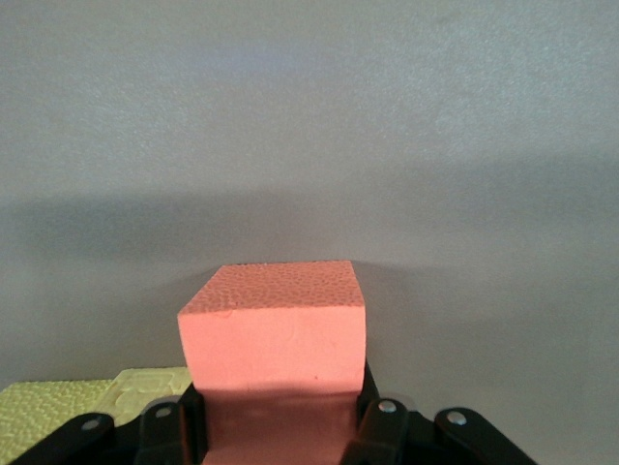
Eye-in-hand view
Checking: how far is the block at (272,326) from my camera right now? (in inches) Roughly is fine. about 5 inches
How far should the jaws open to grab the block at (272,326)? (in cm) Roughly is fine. about 6 centimeters
